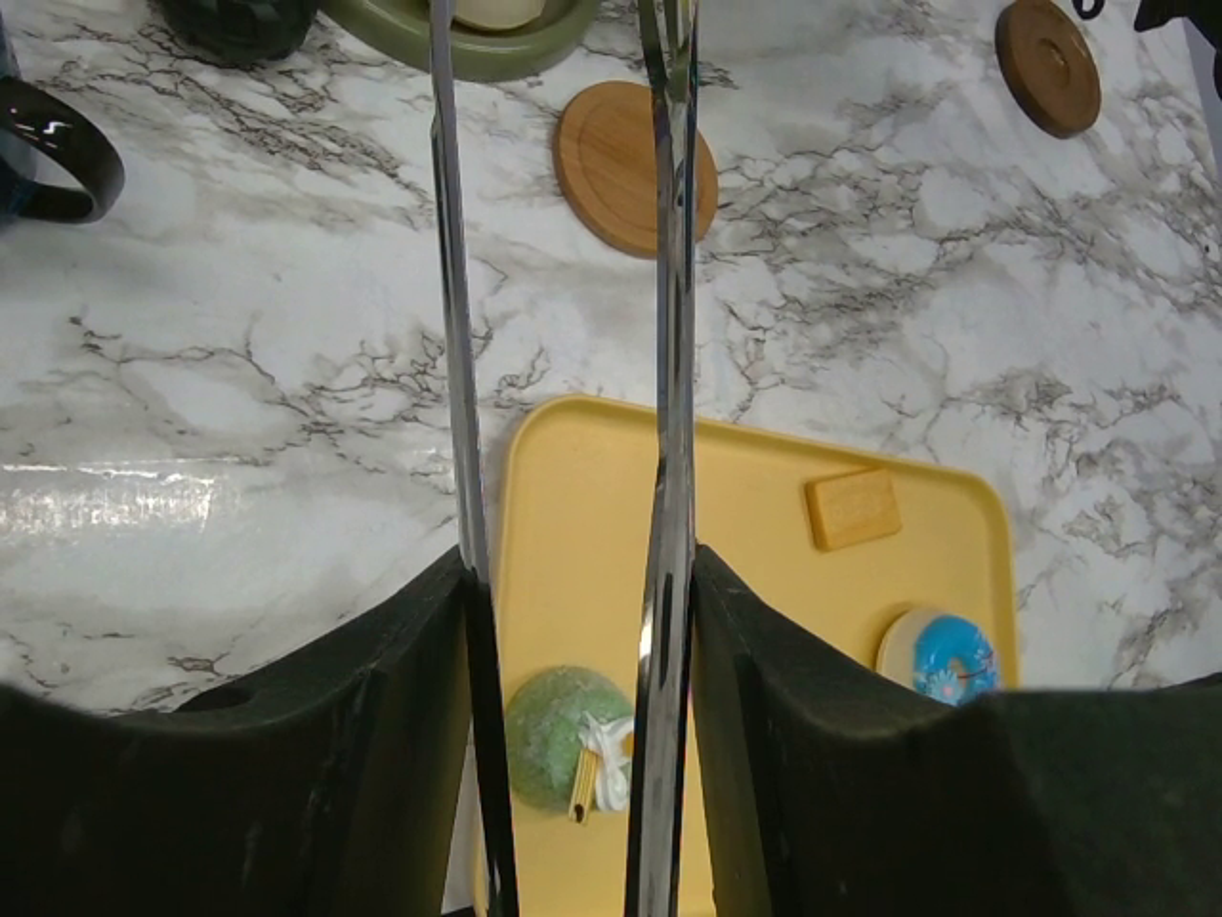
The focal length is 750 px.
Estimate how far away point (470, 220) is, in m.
0.325
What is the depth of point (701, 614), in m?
0.119
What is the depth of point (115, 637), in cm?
24.1
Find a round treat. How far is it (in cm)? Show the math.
Location: (936, 650)
Edge pixels: (886, 632), (999, 679)
Span in the image = √((999 − 886)² + (679 − 632)²) = 122 px
Actual span ≈ 6.5 cm
Depth = focal length × actual span ÷ span in the image = 750 × 6.5 ÷ 122 = 40.0 cm
